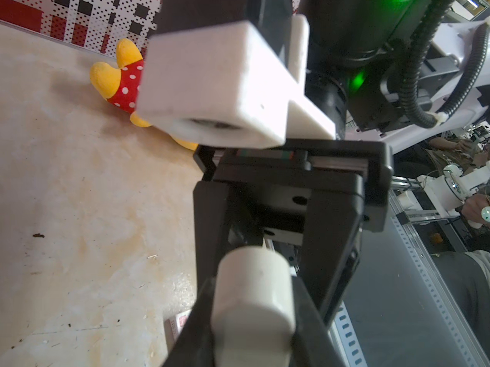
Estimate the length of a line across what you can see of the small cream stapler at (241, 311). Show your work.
Actual span ≈ 2.1 cm
Opposite edges: (211, 311), (294, 311)
Span in the image = 294 - 211 = 83 px
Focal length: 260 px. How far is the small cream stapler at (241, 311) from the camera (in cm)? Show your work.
Distance = focal length × actual span / span in the image = 260 × 2.1 / 83 = 6.6 cm
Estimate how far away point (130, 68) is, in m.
0.363
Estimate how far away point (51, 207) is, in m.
0.272
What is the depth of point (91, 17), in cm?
44.1
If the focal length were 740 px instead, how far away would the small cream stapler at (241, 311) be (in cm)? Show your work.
Distance = focal length × actual span / span in the image = 740 × 2.1 / 83 = 18.7 cm
